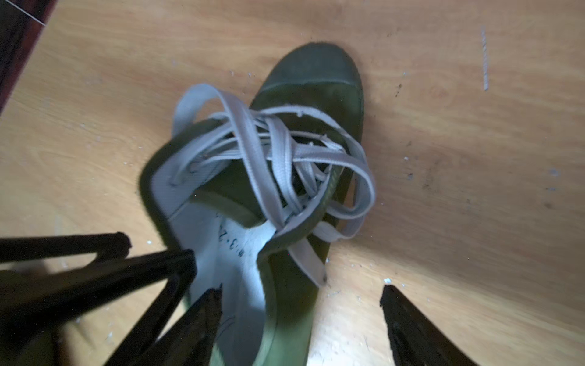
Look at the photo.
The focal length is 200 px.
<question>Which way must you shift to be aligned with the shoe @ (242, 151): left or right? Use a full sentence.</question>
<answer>Measured against the claw, the shoe @ (242, 151) lies left.</answer>
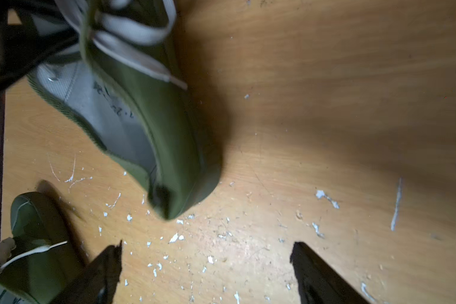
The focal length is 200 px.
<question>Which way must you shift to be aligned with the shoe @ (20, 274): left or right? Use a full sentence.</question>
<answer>Measured against the claw, the shoe @ (20, 274) lies left.</answer>
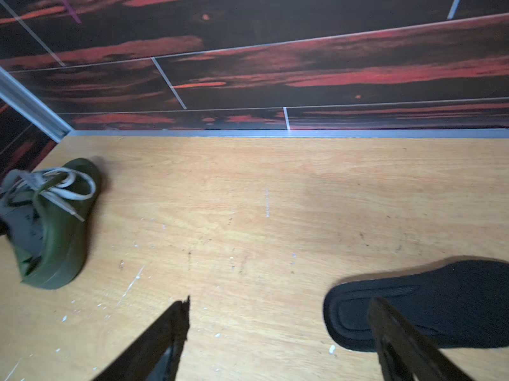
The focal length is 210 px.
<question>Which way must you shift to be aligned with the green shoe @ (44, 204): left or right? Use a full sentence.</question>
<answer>Measured against the claw, the green shoe @ (44, 204) lies left.</answer>
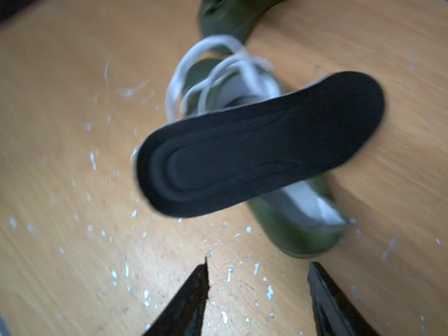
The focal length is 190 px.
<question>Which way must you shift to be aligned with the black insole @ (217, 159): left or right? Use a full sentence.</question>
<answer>Measured against the claw, the black insole @ (217, 159) lies left.</answer>
